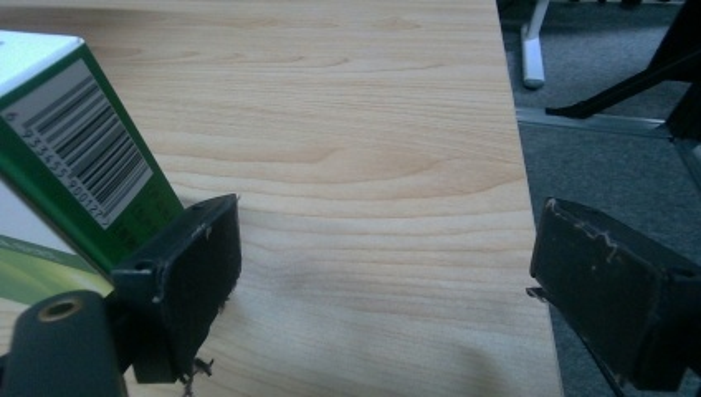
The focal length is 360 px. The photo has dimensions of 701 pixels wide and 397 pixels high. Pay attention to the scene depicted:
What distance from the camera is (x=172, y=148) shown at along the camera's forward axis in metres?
0.20

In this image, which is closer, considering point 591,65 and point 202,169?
point 202,169

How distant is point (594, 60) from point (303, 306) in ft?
5.64

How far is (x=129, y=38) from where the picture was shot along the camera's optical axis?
297 millimetres

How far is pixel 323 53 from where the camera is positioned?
0.870ft

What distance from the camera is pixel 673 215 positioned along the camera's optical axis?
2.925 feet

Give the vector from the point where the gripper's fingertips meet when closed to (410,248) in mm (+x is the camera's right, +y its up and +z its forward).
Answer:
(16, -14, 34)

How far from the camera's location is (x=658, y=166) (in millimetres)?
1010

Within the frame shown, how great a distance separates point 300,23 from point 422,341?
0.28 m

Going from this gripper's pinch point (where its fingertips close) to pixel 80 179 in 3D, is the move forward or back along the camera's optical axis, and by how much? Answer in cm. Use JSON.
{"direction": "back", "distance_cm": 3.5}

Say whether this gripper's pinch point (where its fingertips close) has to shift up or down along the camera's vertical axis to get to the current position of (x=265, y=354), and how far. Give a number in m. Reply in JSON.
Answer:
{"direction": "down", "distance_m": 0.046}

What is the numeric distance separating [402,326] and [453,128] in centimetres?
11.9

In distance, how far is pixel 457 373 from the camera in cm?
11.4

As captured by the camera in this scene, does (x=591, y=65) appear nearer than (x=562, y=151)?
No

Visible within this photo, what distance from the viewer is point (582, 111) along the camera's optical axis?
116.9 cm

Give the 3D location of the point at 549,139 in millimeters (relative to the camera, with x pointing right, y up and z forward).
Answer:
(619, 181, 1108)

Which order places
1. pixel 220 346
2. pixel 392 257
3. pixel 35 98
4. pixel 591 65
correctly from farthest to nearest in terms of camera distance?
pixel 591 65
pixel 392 257
pixel 220 346
pixel 35 98

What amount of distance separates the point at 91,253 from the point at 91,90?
3.8 cm

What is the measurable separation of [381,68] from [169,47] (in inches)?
6.74

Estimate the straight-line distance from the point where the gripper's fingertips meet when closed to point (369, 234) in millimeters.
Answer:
41

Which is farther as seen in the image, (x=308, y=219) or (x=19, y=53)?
(x=308, y=219)

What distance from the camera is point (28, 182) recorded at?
0.223ft

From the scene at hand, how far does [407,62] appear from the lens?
25.3 cm

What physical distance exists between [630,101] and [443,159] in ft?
4.71

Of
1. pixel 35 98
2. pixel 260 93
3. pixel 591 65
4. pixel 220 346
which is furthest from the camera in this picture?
pixel 591 65

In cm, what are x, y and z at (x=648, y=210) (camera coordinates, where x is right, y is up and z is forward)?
(76.0, -3.3, 90.6)

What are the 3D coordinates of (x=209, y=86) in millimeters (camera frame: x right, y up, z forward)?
(-94, 74, 239)
